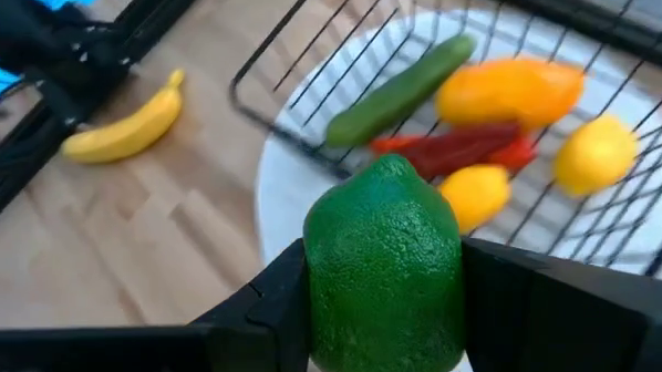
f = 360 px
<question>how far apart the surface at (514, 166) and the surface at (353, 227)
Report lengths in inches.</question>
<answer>10.4 in.</answer>
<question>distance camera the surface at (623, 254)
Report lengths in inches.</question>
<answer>10.7 in.</answer>
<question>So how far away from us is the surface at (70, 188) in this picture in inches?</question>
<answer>18.8 in.</answer>
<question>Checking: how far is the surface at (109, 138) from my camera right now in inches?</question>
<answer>17.2 in.</answer>
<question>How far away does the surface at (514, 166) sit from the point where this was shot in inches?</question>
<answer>11.8 in.</answer>
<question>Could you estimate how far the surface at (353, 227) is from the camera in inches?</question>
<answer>3.4 in.</answer>
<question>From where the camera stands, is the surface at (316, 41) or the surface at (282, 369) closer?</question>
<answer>The surface at (282, 369).</answer>
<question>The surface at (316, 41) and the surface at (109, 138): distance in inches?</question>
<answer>10.9 in.</answer>
